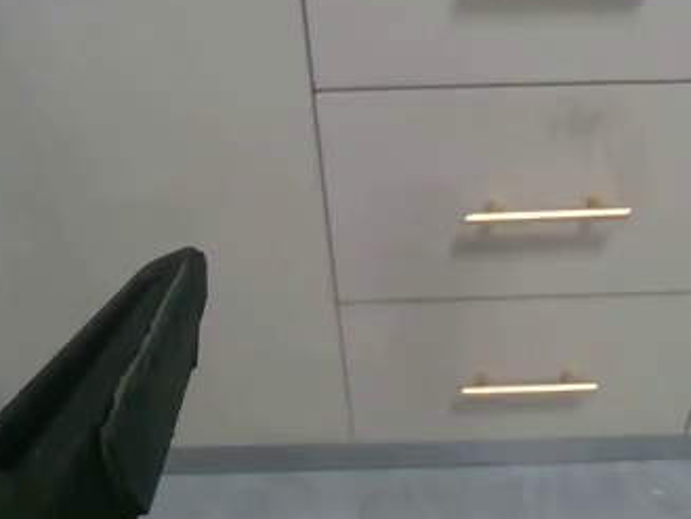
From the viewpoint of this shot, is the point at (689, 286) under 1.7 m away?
Yes
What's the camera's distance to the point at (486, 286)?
0.710 m
